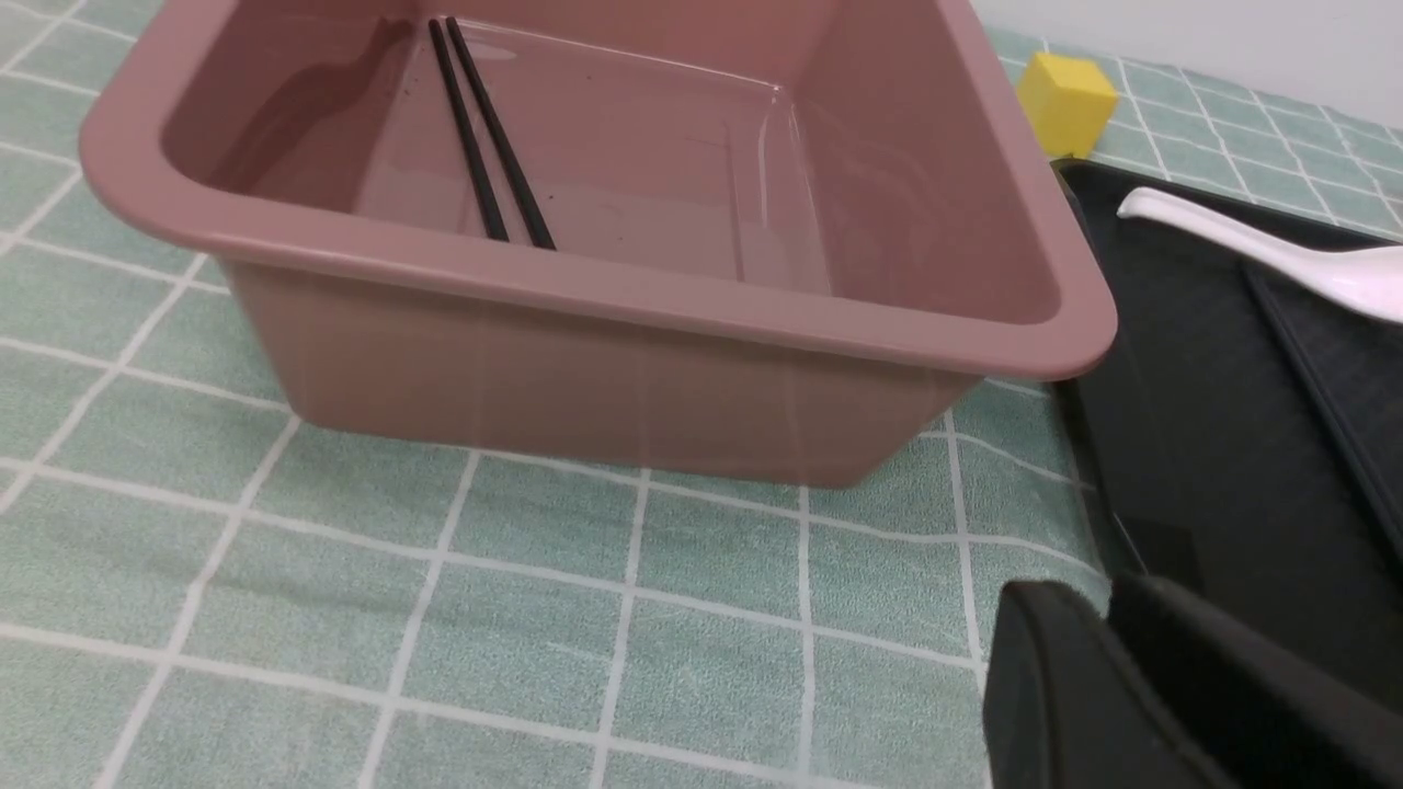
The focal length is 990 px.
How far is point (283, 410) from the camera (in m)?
0.256
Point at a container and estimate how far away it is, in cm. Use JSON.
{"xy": [820, 261], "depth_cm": 36.3}
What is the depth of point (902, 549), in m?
0.277
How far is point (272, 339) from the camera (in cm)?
21.8
